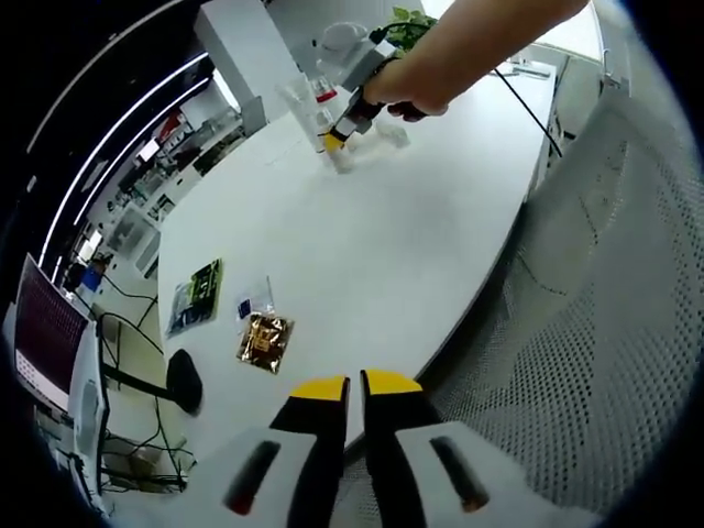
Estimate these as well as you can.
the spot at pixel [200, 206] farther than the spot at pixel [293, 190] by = 20.7 centimeters
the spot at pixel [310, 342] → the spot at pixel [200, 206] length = 66.3 centimeters
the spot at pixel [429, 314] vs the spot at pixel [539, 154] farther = the spot at pixel [539, 154]
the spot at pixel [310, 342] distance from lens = 22.2 centimeters
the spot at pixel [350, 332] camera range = 21.5 centimeters
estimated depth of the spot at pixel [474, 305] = 19.4 centimeters
